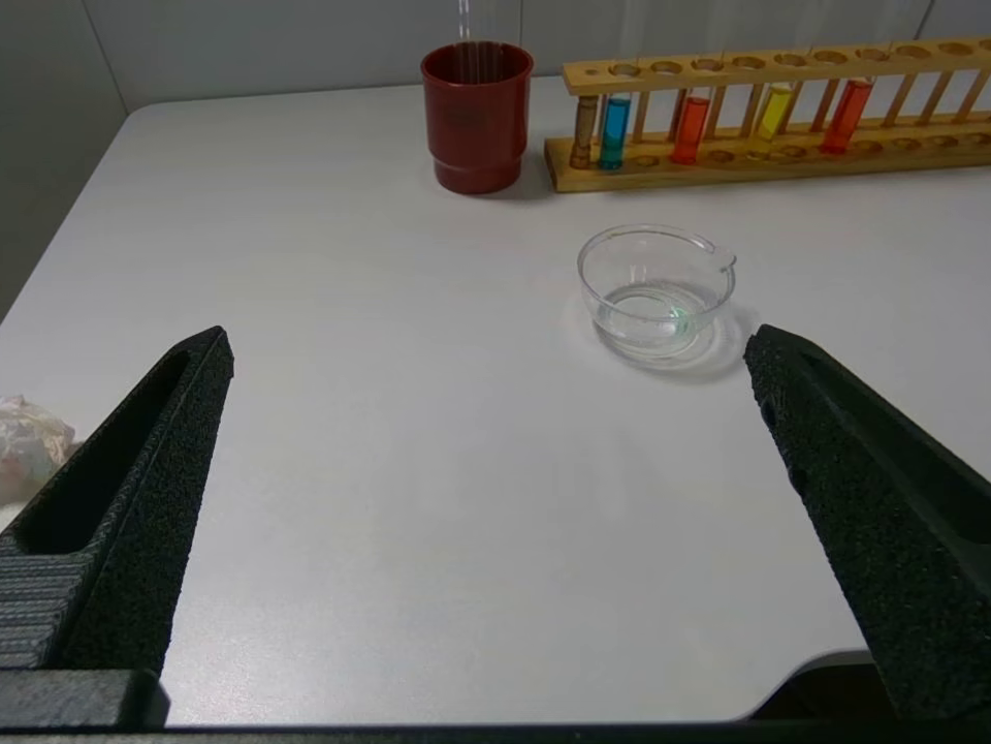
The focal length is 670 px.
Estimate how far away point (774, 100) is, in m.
0.489
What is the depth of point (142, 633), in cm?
8.3
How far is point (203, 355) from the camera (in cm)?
10.9
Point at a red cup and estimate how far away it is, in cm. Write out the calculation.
Pixel: (464, 151)
Endpoints: (477, 42), (477, 193)
Apparent span = 193 − 42 = 151 px
Physical span ≈ 11.4 cm
Distance from the camera = focal length × physical span / apparent span = 670 × 11.4 / 151 = 50.6 cm
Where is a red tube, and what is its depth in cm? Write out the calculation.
Pixel: (854, 99)
Endpoints: (831, 153), (861, 79)
Apparent span = √((861 − 831)² + (153 − 79)²) = 80 px
Physical span ≈ 5.7 cm
Distance from the camera = focal length × physical span / apparent span = 670 × 5.7 / 80 = 47.7 cm
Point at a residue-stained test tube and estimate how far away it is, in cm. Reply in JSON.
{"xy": [780, 91], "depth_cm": 47.8}
